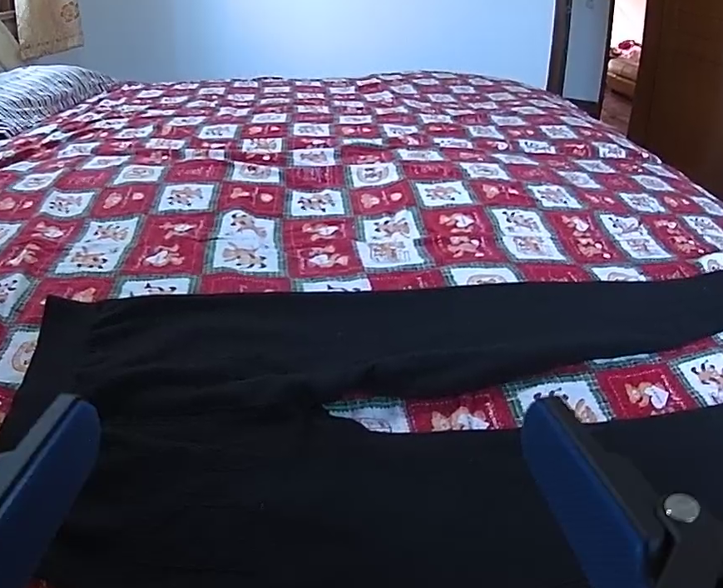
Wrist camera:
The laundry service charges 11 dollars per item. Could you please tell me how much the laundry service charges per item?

The laundry service charges 11 dollars per item.

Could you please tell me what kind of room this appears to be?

A bedroom

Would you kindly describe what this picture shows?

A pair of black pants lies spread out on a bed with a red and white patchwork-patterned cover, with two blue gripper jaws in the foreground.

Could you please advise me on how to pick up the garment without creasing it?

Grip it by the waistband and lift it slowly so that the legs hang straight.

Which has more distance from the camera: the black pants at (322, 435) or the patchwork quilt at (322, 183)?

the patchwork quilt

